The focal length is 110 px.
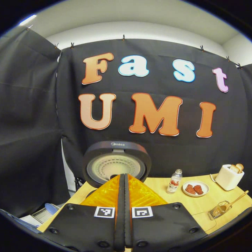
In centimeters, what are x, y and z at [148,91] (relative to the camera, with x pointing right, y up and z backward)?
(15.6, 27.5, -73.4)

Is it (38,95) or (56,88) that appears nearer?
(38,95)

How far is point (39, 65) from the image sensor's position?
57.6cm

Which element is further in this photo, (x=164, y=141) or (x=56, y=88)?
(x=56, y=88)

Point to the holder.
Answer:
(220, 209)

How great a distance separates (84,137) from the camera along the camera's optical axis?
0.88 metres

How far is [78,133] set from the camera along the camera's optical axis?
92.4 centimetres

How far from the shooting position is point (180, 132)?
0.73 metres

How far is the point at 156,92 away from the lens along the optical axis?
2.381ft

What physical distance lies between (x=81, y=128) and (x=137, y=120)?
46.3 centimetres

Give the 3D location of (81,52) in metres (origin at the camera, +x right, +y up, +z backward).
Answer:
(-0.412, 0.812, -0.787)

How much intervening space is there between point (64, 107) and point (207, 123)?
1.22m

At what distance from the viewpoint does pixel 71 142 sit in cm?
94.4

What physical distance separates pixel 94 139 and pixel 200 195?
33.91 inches

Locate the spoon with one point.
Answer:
[234,201]

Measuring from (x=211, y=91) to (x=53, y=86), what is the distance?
1372 millimetres

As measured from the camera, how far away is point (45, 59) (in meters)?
0.62

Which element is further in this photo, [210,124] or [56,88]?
[56,88]

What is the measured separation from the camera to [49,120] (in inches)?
30.50
